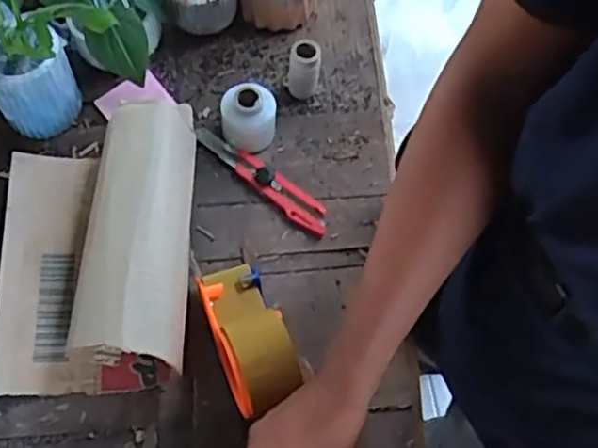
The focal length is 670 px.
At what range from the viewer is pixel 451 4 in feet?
5.756

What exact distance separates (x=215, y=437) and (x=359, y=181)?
0.319 m

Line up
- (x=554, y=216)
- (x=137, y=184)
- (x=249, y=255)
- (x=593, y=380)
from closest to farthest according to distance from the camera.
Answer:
1. (x=554, y=216)
2. (x=593, y=380)
3. (x=137, y=184)
4. (x=249, y=255)

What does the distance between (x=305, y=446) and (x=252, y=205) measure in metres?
0.311

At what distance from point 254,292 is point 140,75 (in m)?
0.290

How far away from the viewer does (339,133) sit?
794mm

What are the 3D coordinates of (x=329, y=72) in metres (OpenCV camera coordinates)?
(0.037, -0.187, 0.835)

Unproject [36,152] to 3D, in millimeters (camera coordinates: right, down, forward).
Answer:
(-292, -79, 742)

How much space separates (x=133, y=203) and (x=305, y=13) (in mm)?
378

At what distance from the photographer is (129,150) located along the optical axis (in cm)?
63.7

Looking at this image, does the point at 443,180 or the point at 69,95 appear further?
the point at 69,95

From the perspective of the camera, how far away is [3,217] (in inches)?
27.84

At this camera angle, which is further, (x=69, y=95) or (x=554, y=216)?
(x=69, y=95)

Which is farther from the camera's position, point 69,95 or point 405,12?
point 405,12

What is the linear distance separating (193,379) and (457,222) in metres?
0.309

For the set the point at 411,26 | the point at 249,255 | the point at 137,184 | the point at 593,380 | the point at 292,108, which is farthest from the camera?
the point at 411,26

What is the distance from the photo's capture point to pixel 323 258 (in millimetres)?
716

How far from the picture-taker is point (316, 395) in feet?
1.674

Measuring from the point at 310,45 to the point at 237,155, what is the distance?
14.9 centimetres

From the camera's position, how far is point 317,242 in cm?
72.4

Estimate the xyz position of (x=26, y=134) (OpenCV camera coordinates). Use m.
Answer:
(-0.310, -0.102, 0.758)

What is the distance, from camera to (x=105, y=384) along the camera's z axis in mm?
637

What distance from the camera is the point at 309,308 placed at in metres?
0.691
